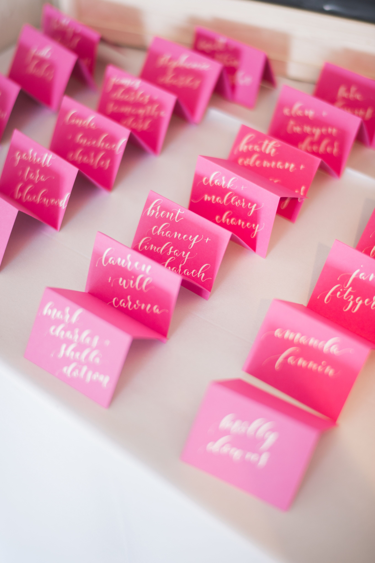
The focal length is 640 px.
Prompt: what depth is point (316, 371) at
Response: 49.5 centimeters

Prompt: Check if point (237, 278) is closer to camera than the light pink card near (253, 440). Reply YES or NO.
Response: NO

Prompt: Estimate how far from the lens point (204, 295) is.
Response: 55.7 centimeters

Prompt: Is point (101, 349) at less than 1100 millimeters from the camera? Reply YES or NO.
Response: YES

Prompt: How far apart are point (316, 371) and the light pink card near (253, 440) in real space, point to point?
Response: 8.2 centimeters

